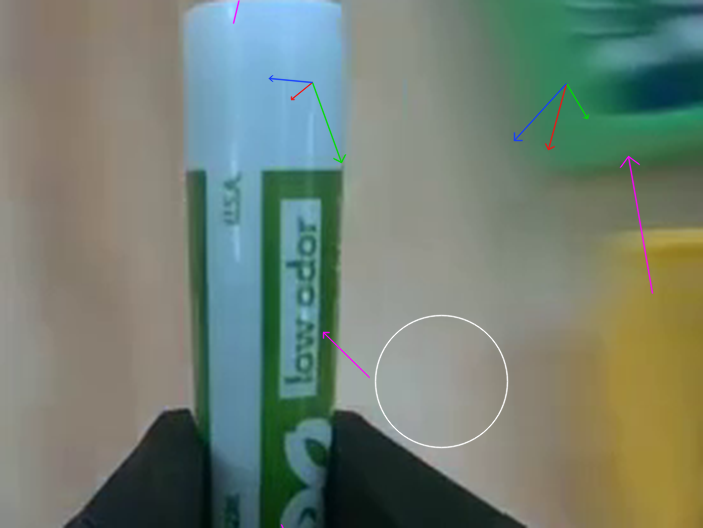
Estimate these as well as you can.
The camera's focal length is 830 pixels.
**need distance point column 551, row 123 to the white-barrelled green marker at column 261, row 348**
Roughly 21.0 cm.

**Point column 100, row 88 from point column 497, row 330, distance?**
Roughly 15.1 cm.

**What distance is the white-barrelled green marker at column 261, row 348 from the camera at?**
About 8.5 cm from the camera.

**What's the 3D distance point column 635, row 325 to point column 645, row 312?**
The distance is about 0.9 cm.

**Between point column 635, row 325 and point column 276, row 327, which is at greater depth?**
Point column 635, row 325 is farther.

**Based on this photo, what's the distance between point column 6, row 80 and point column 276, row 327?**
Estimated: 22.2 cm.

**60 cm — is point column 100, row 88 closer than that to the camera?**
yes

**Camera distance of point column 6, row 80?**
Close to 26.6 cm.

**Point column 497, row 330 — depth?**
26.7 cm from the camera.

